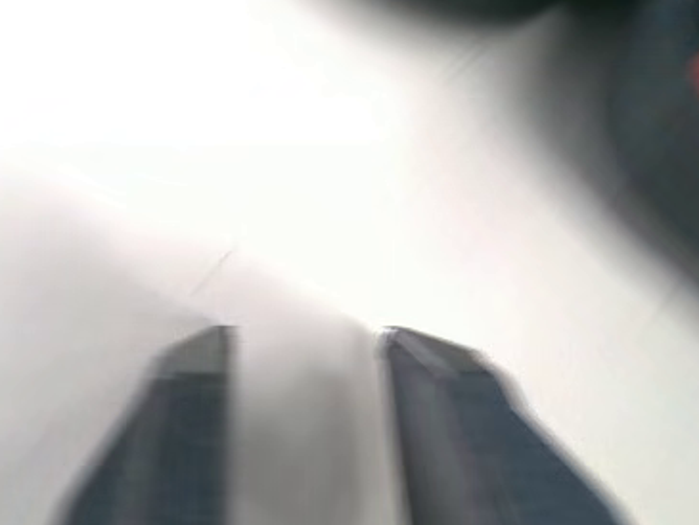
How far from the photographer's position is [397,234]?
0.121m

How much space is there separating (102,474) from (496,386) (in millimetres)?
44

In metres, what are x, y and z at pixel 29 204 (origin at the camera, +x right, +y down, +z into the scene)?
(-0.049, -0.009, 0.112)

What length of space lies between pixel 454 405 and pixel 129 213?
60 mm

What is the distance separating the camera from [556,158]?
0.438 ft

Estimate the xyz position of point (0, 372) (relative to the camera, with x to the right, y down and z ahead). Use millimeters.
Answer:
(-51, 16, 104)

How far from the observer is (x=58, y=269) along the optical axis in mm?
109

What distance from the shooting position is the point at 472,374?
3.53 inches

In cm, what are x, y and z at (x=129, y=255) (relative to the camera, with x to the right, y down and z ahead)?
(-3.4, -0.1, 11.2)

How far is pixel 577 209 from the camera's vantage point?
0.427 ft

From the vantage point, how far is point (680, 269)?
0.129 m

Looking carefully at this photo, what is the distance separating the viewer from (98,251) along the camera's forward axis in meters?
0.111

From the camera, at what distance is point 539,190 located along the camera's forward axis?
0.429 feet

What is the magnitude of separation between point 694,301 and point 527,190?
0.032 m

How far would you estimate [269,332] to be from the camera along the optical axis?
0.116 meters
